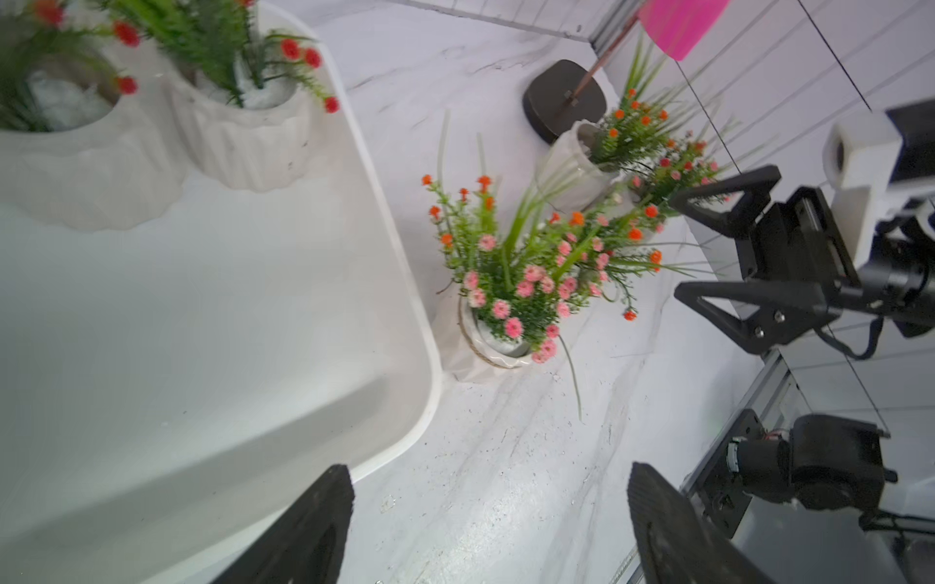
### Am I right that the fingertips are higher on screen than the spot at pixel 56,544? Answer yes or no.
Yes.

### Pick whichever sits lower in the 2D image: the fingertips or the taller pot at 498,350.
The fingertips.

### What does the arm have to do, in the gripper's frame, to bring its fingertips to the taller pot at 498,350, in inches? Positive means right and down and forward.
(+0.5, +2.5, +5.8)

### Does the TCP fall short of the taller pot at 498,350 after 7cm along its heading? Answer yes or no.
Yes.

